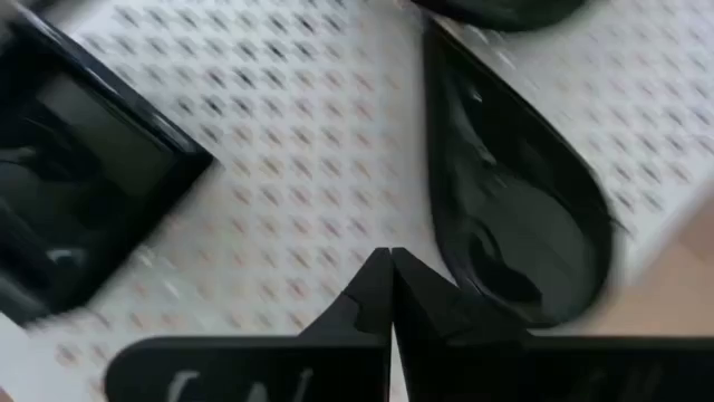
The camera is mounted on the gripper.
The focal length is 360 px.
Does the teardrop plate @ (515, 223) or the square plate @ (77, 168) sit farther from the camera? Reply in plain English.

Of the teardrop plate @ (515, 223) and the square plate @ (77, 168), the one with the larger depth is the teardrop plate.

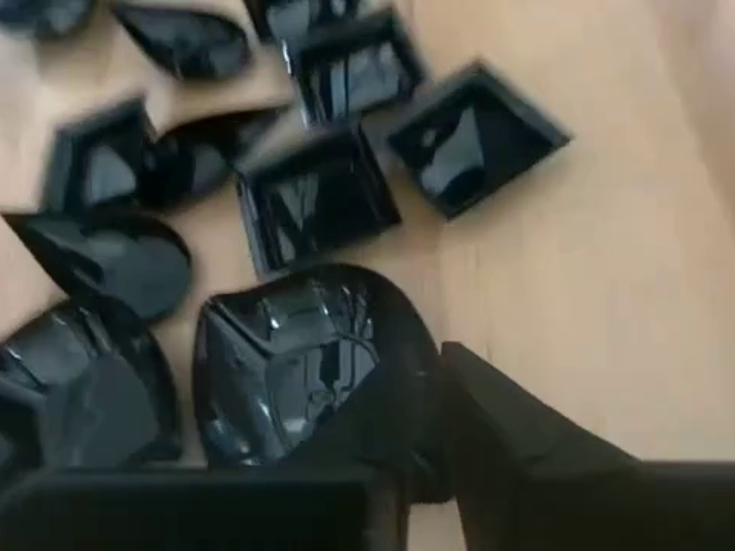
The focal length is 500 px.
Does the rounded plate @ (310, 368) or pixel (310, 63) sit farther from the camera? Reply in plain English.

Of the rounded plate @ (310, 368) and pixel (310, 63), the one with the larger depth is pixel (310, 63).

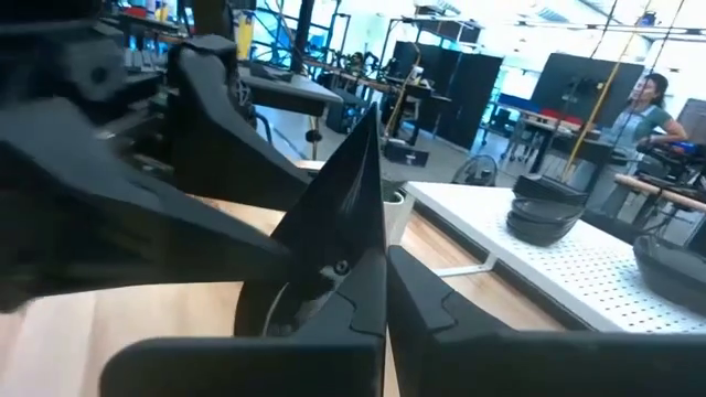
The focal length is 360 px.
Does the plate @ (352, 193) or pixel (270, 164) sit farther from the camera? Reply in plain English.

Of the plate @ (352, 193) and pixel (270, 164), the one with the larger depth is pixel (270, 164).

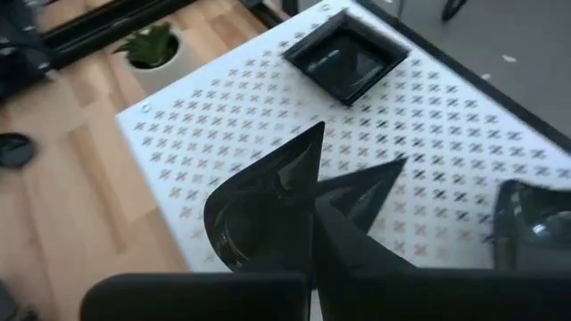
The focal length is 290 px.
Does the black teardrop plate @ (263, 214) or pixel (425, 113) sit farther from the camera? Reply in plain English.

Of the black teardrop plate @ (263, 214) and pixel (425, 113), the one with the larger depth is pixel (425, 113).

